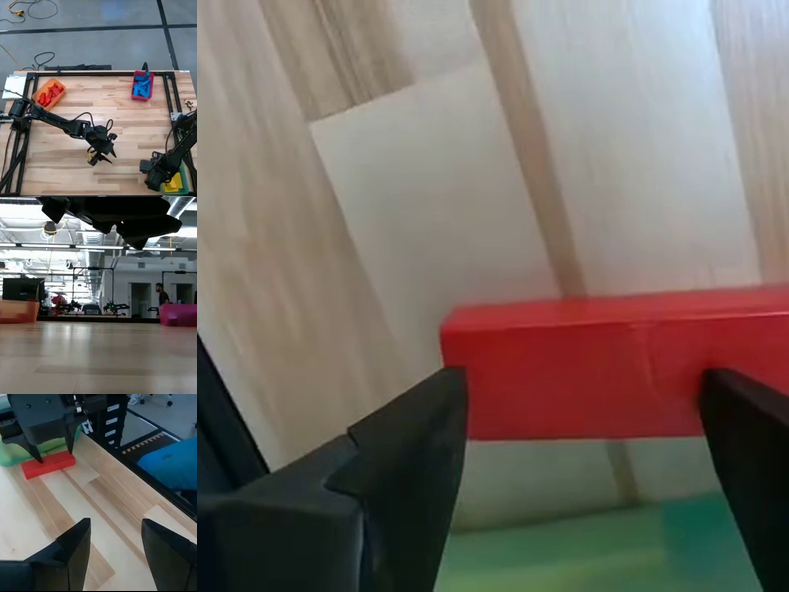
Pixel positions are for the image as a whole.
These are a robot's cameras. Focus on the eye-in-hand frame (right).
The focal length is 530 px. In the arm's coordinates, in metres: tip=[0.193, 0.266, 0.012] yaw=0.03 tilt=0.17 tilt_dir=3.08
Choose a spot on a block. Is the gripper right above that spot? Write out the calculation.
Block: pixel (665, 362)
Going straight down, the gripper lands at: (595, 386)
Gap right in the picture ≈ 0.014 m
Gap up in the picture ≈ 0.007 m
Picture right, in the arm's axes = (cos(yaw), sin(yaw)) = (cos(0.03), sin(0.03)) = (1.000, 0.030)
Picture up, in the arm's axes = (-sin(yaw), cos(yaw)) = (-0.030, 1.000)
Move = gap right · picture right + gap up · picture up = 0.014 · (1.000, 0.030) + 0.007 · (-0.030, 1.000) = (0.014, 0.007) m
New position = tip + move = (0.193, 0.266) + (0.014, 0.007) = (0.207, 0.273) m
Distance to move = √(0.014² + 0.007²) = 0.016 m
Lined up (within 0.02 m)? 0.016 < 0.02, so yes
